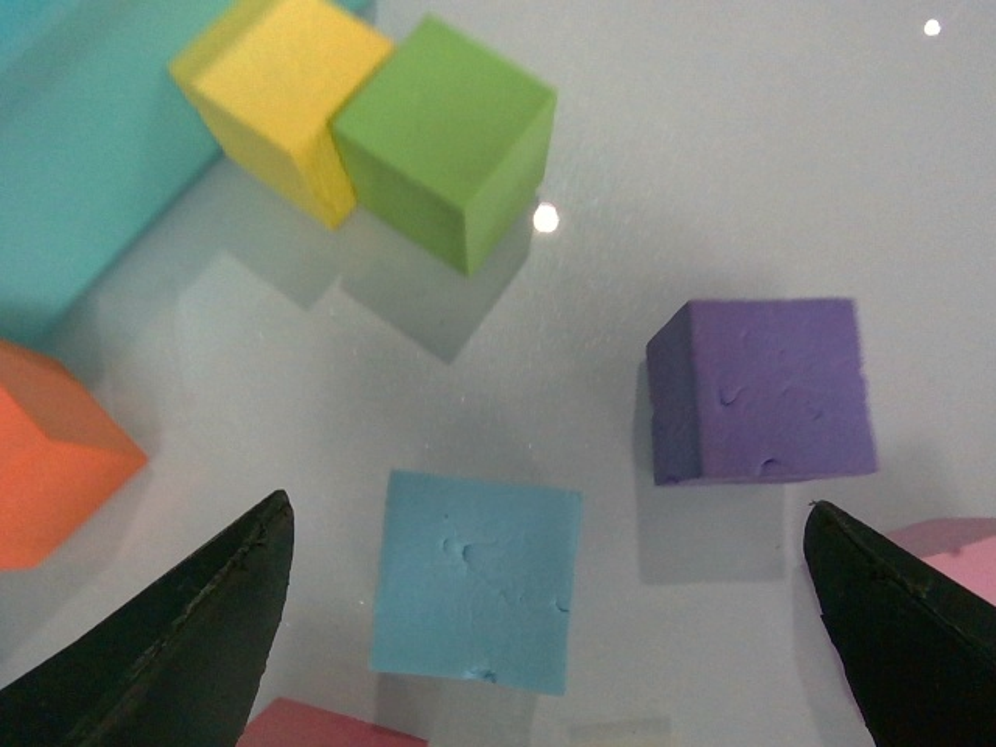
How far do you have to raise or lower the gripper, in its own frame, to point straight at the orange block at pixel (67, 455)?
It's 4.7 centimeters down.
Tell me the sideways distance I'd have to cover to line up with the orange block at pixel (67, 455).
From here, 14.4 centimeters to the left.
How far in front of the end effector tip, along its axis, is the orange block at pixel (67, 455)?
Something like 7.9 centimeters.
